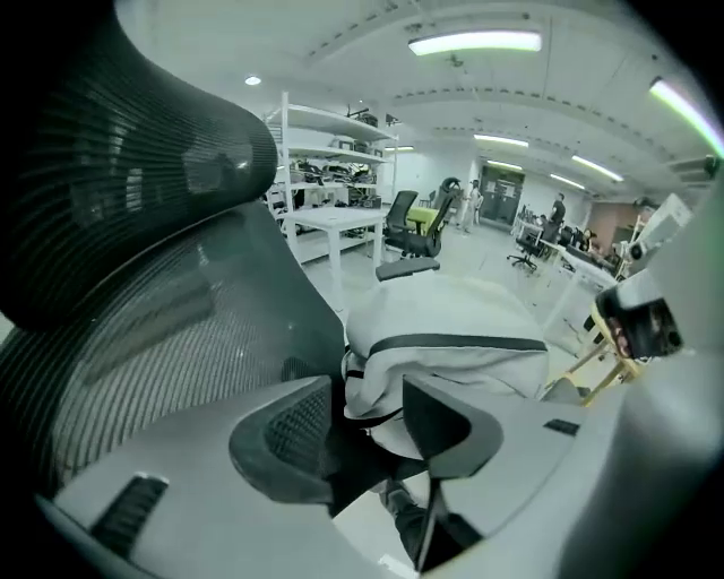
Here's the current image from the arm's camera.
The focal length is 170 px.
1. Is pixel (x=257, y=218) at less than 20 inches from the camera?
Yes
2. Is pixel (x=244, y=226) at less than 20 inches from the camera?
Yes
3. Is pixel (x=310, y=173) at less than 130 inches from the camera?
Yes
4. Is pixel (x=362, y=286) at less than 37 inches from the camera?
No
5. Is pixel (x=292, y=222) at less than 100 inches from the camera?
Yes
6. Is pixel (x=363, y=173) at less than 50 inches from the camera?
No
